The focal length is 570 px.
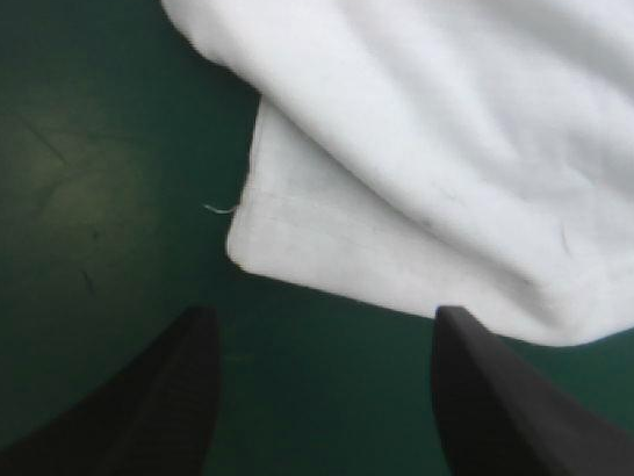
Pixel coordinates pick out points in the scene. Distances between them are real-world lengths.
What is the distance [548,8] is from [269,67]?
0.08 m

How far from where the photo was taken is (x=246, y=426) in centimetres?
19.6

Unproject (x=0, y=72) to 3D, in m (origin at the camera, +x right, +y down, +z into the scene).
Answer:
(-0.086, -0.045, 0.156)

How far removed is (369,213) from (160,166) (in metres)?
0.06

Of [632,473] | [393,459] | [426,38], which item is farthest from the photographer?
[393,459]

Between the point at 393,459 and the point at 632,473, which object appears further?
the point at 393,459

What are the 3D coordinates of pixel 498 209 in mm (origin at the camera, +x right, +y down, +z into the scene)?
(54, -8, 169)

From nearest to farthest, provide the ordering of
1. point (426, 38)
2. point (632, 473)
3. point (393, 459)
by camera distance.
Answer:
point (632, 473) → point (426, 38) → point (393, 459)

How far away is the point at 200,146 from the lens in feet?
0.54

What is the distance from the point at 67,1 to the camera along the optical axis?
15.0cm

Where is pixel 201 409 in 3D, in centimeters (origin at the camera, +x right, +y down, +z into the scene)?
(-2.1, 3.1, 10.8)

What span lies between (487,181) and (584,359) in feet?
0.24

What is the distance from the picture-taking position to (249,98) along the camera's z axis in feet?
0.52

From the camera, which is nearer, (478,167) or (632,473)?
(632,473)

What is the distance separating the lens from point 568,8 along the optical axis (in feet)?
0.49

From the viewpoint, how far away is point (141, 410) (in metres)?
0.08

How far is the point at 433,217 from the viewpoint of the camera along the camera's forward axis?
0.552 ft

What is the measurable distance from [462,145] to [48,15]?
0.387ft

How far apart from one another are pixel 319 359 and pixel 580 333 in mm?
82

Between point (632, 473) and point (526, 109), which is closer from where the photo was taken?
point (632, 473)

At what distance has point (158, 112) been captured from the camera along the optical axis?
0.16m

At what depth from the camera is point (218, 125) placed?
16.2 cm

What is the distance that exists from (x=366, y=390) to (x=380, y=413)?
1.0 cm
